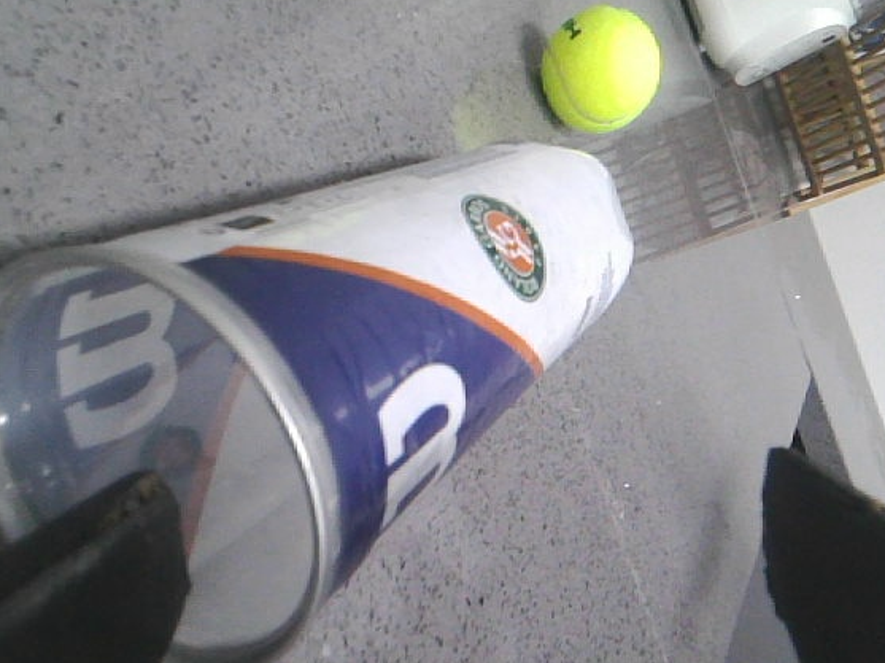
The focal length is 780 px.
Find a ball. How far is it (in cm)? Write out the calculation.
Pixel: (602, 58)
Opposite edges: (560, 29), (641, 110)
Span in pixels = √((641 − 560)² + (110 − 29)²) = 115 px
Actual span ≈ 6.2 cm
Distance from the camera = focal length × actual span ÷ span in pixels = 780 × 6.2 ÷ 115 = 42.1 cm
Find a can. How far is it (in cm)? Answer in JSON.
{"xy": [299, 356], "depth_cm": 11.9}
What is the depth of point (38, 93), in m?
0.179
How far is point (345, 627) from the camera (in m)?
0.209
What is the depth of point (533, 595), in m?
0.291
